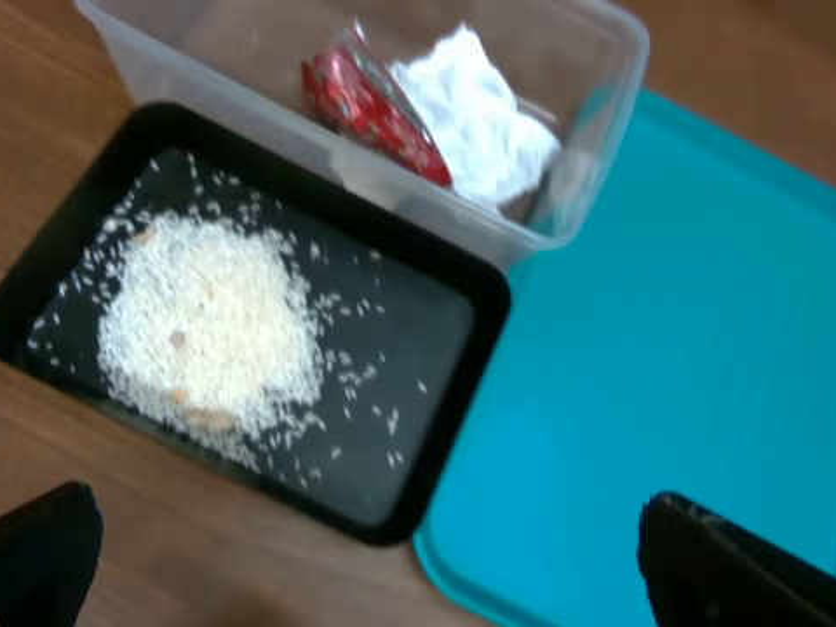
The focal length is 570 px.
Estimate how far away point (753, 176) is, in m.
0.47
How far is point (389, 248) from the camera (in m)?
0.39
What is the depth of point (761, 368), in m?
0.42
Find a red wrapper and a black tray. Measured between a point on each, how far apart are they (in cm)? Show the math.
Red wrapper: at (354, 93), depth ≈ 38.1 cm
Black tray: at (396, 267), depth ≈ 39.4 cm
Difference in the image plane ≈ 12.0 cm
Depth difference = 39.4 - 38.1 = 1.3 cm
Total distance = √(difference in the image plane² + depth difference²) = √(12.0² + 1.3²) = 12.1 cm
